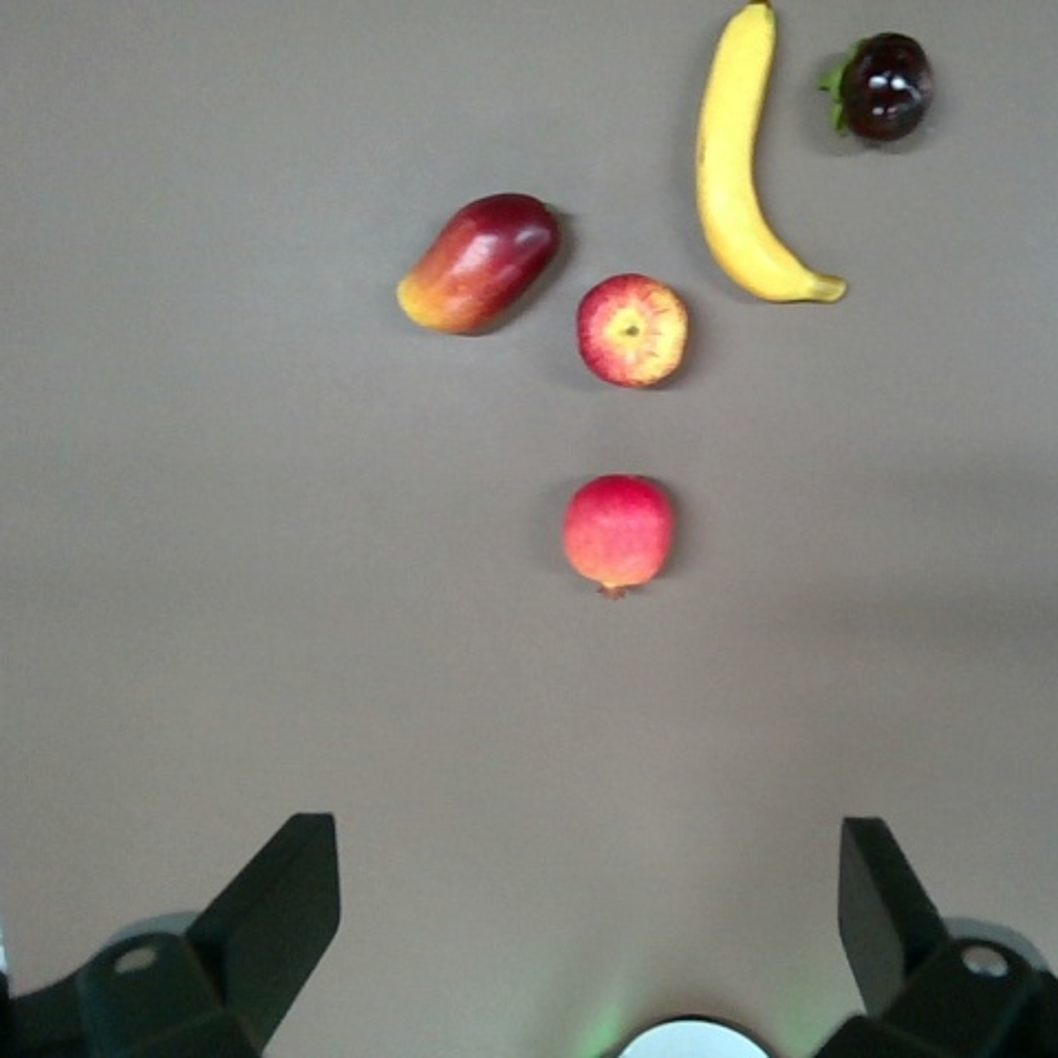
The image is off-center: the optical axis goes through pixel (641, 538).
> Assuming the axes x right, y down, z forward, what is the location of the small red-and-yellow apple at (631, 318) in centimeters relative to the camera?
(-0.7, -14.2, 55.0)
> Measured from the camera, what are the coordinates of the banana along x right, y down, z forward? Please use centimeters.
(6.8, -19.3, 55.9)
